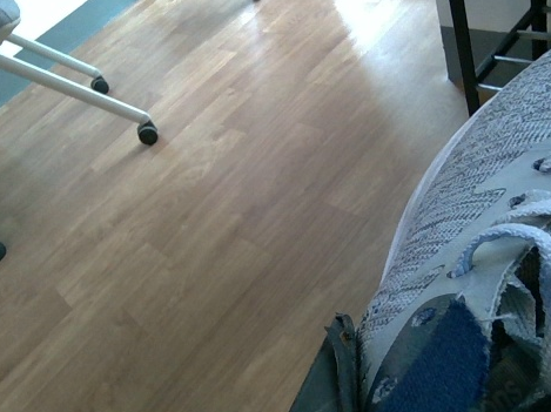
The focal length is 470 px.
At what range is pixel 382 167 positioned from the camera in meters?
0.849

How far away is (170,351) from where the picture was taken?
77.6 cm

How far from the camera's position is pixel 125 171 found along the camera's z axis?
1249 millimetres

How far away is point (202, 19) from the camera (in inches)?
71.34

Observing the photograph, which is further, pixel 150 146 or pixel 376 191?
pixel 150 146

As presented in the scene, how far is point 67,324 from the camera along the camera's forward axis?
935mm

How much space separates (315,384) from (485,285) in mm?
32

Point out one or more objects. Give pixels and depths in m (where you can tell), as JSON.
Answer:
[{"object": "grey sneaker", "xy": [549, 166], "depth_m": 0.101}, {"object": "wheeled office chair", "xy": [8, 40]}, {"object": "shoe rack", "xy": [459, 24]}]

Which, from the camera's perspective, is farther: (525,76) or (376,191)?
(376,191)

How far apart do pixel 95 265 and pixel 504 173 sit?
1018 millimetres

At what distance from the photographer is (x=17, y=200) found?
4.563 ft

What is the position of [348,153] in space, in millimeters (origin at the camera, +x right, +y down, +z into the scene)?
(144, -104, 922)

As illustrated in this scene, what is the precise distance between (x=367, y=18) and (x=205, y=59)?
53.7cm

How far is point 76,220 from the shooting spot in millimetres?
1181

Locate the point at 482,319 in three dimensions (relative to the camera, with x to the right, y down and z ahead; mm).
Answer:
(32, 17, 69)

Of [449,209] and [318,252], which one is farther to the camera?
[318,252]

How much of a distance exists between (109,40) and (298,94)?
1.289m

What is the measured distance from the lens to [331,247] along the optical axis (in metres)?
0.770
